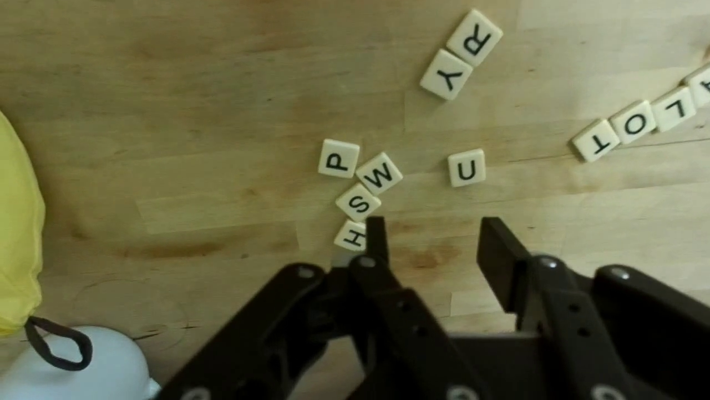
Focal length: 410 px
Q: Seen from the camera, which is farther off, the cream square tiles or the pale wooden table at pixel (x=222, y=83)? Reply in plain English.
A: The cream square tiles lie farther out.
Q: What would you say the width of one of the cream square tiles is in m? Reply in plain English.
A: 0.019 metres
